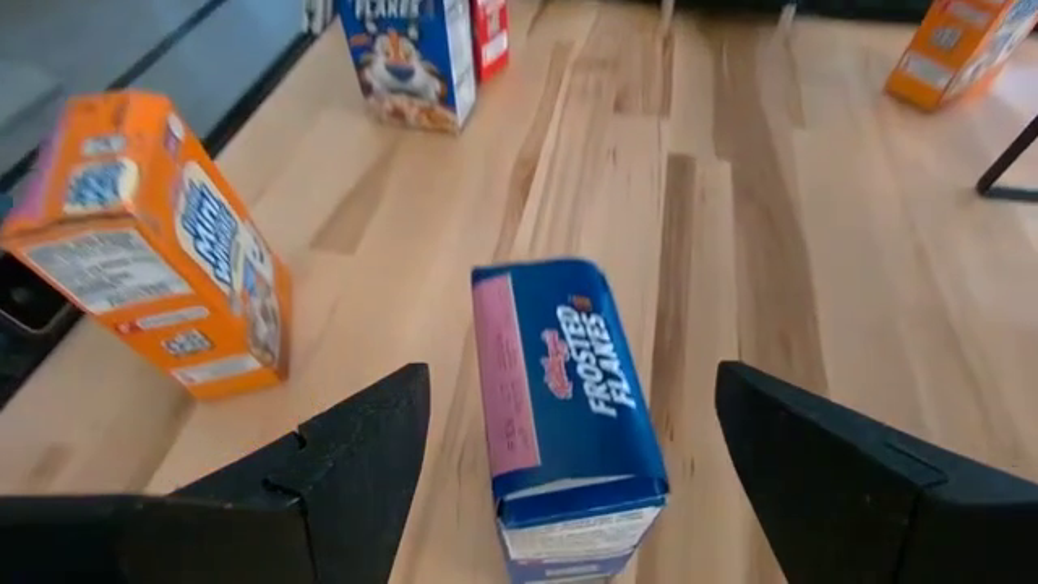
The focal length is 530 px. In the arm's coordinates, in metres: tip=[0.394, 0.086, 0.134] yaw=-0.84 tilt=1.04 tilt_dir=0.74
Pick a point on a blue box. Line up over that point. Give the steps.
Blue box: pixel (558, 412)
Where the gripper would land: (574, 420)
Gap right in the picture ≈ -0.004 m
Gap up in the picture ≈ 0.002 m
Picture right, in the arm's axes = (cos(yaw), sin(yaw)) = (cos(-0.84), sin(-0.84)) = (0.667, -0.745)
Picture up, in the arm's axes = (-sin(yaw), cos(yaw)) = (0.745, 0.667)
Move = gap right × picture right + gap up × picture up = -0.004 × (0.667, -0.745) + 0.002 × (0.745, 0.667) = (-0.001, 0.004) m
Target = tip + move = (0.394, 0.086) + (-0.001, 0.004) = (0.393, 0.090) m
Length of the move = √((-0.001)² + 0.004²) = 0.004 m
Lined up before the move (within 0.02 m)? 0.004 < 0.02, so yes
